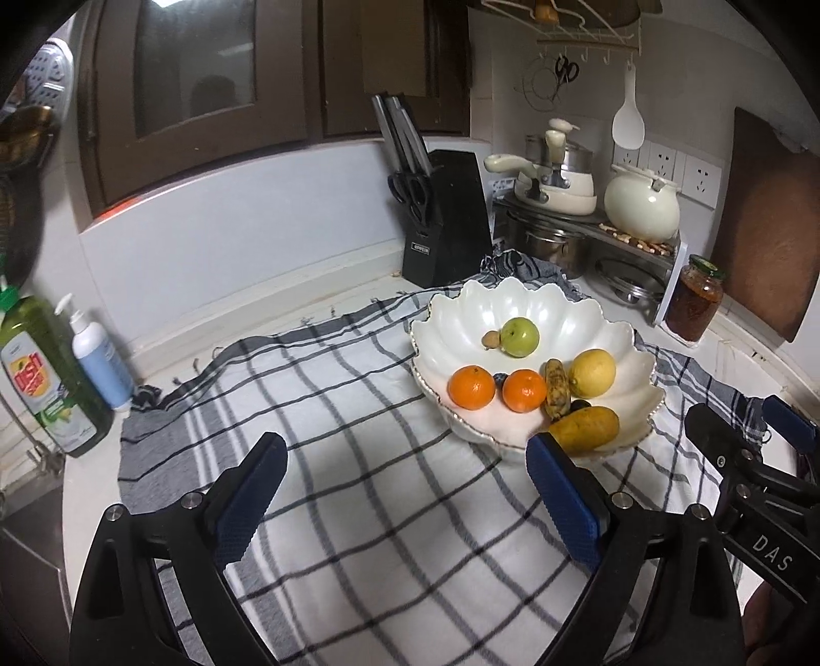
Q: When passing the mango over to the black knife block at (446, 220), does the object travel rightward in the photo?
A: no
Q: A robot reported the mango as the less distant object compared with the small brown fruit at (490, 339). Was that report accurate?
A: yes
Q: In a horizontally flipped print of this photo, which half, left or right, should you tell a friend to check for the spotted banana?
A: left
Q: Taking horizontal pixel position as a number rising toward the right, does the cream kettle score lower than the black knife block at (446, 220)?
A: no
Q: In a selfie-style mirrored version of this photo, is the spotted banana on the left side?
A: yes
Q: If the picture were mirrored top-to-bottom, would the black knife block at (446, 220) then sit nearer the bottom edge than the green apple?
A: yes
